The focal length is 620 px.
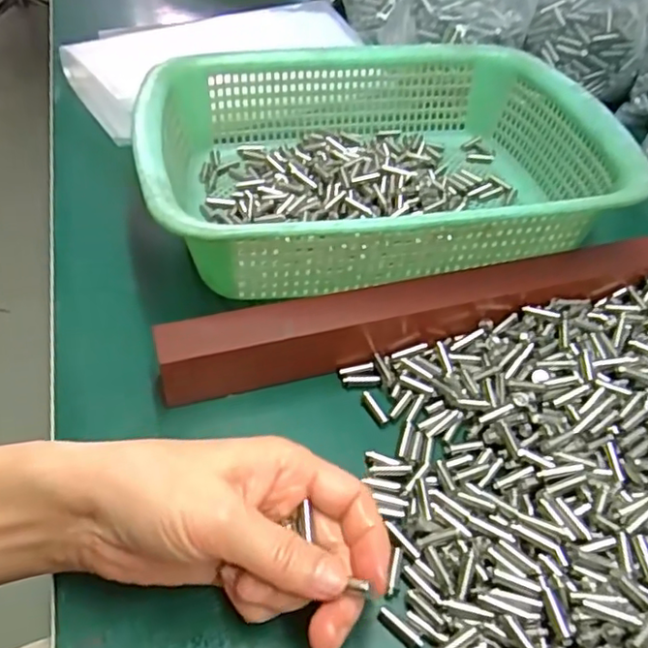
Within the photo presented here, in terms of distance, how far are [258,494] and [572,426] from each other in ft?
0.566

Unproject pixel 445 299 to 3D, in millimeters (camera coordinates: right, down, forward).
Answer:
(67, -13, 341)

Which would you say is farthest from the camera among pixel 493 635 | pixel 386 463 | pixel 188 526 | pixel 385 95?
pixel 385 95

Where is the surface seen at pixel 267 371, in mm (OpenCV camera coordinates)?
(-30, 25, 328)

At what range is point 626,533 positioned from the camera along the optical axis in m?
0.267

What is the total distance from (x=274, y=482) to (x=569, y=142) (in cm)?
33.2

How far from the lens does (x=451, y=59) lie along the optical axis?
480 millimetres

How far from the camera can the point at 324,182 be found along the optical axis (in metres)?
0.440

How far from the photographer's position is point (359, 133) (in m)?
0.505

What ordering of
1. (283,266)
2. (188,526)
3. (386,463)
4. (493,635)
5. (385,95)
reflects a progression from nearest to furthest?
(188,526)
(493,635)
(386,463)
(283,266)
(385,95)

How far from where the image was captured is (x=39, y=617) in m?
0.471

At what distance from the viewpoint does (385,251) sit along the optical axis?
0.345 metres

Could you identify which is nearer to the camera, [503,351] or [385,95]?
[503,351]

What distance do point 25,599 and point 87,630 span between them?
27.4cm

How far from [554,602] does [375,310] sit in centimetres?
15.9

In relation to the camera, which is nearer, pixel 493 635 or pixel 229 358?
pixel 493 635

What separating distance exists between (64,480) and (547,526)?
20.0 centimetres

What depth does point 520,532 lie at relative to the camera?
270 mm

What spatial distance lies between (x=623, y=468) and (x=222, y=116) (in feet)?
1.194

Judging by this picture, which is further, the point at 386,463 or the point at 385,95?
the point at 385,95

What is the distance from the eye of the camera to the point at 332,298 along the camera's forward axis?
13.30 inches

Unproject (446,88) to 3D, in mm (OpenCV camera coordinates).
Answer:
(98, -190, 494)

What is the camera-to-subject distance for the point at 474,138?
1.667ft
